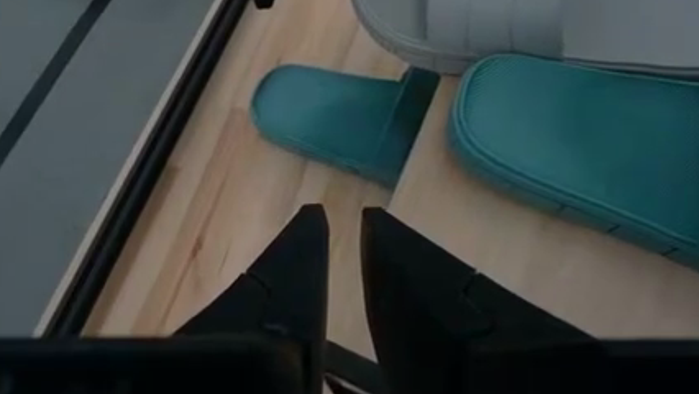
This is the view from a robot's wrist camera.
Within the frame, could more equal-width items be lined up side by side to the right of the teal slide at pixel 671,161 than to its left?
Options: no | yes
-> no
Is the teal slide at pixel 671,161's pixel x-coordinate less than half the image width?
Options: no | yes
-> no
